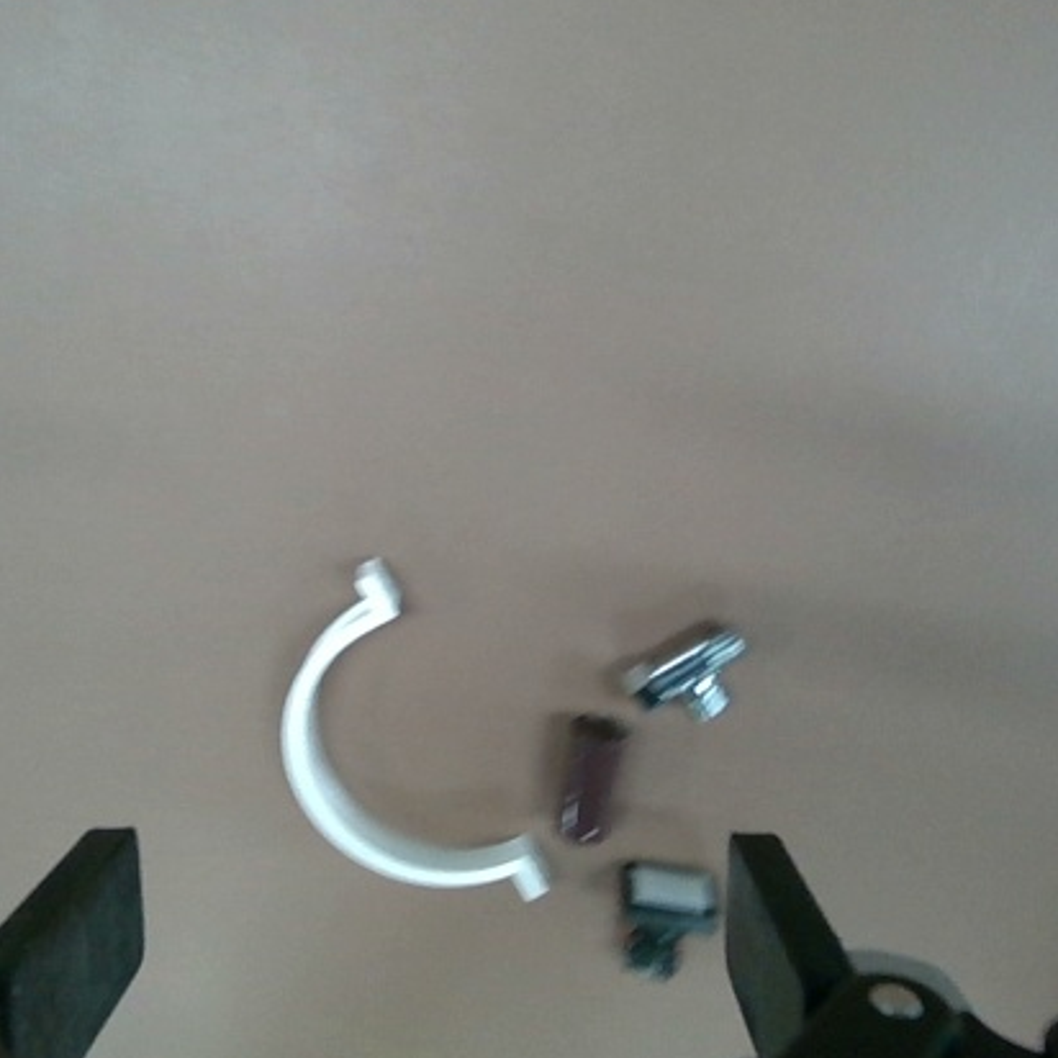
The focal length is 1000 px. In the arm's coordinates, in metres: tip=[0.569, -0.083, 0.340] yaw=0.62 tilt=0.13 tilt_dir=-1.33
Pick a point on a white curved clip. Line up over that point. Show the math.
White curved clip: pixel (399, 858)
Going straight down, the gripper lands at: (507, 495)
Error right in the picture ≈ -0.061 m
Error up in the picture ≈ -0.195 m
Picture right, in the arm's axes = (cos(yaw), sin(yaw)) = (cos(0.62), sin(0.62)) = (0.814, 0.581)
Picture up, in the arm's axes = (-sin(yaw), cos(yaw)) = (-0.581, 0.814)
Move = error right × picture right + error up × picture up = -0.061 × (0.814, 0.581) + (-0.195) × (-0.581, 0.814) = (0.064, -0.194) m
New position = tip + move = (0.569, -0.083) + (0.064, -0.194) = (0.633, -0.277) m
Length of the move = √(0.064² + (-0.194)²) = 0.204 m
Already lined up (within 0.02 m)? 0.204 ≥ 0.02, so no
